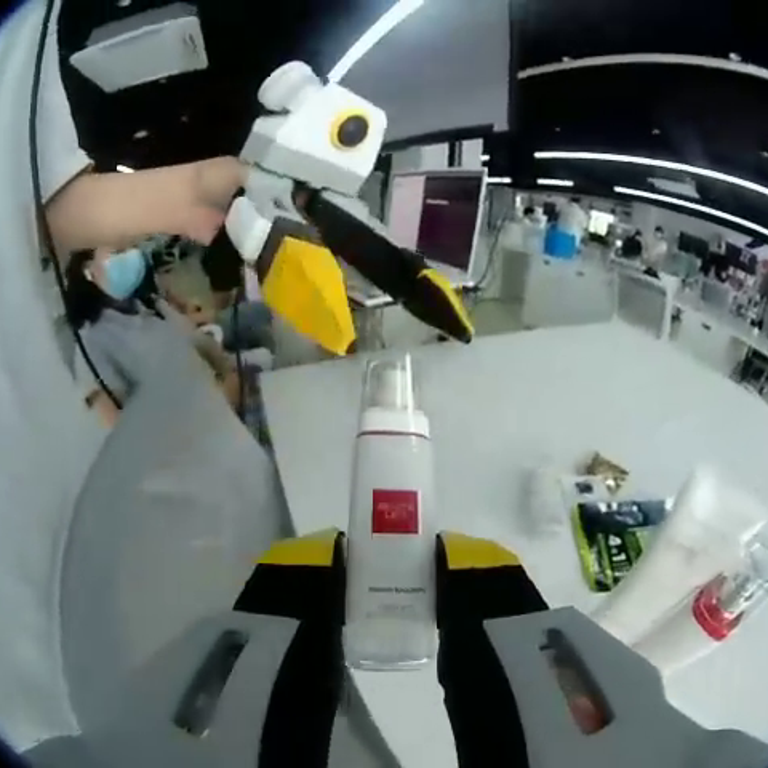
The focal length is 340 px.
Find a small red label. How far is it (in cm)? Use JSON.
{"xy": [389, 520], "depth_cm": 10.1}
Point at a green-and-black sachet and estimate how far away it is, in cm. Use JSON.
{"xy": [615, 536], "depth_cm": 28.1}
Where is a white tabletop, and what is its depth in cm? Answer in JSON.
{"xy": [591, 384], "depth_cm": 59.3}
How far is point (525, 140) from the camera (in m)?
3.89
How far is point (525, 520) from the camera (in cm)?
31.8
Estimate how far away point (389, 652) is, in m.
0.07
